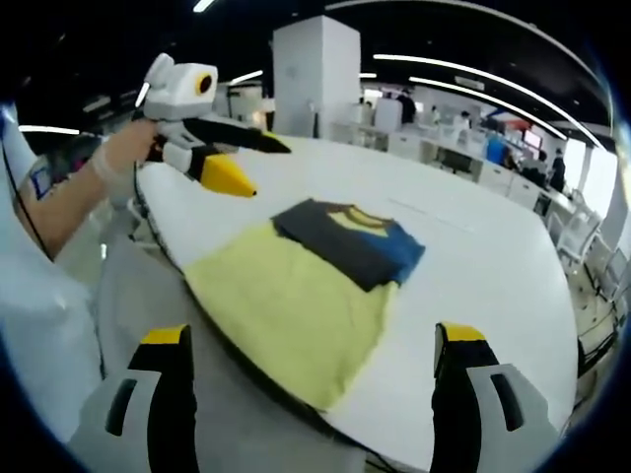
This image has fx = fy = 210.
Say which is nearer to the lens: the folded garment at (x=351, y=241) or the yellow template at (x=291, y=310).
the yellow template
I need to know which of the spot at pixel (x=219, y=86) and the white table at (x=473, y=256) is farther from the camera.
the spot at pixel (x=219, y=86)
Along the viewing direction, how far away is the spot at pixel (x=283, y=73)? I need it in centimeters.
approximately 256.4 centimeters
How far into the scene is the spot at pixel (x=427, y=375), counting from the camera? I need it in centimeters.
approximately 20.5 centimeters
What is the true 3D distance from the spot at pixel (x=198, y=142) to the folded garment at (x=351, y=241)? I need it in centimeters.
approximately 36.4 centimeters
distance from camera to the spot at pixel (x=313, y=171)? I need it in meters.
approximately 0.816 meters
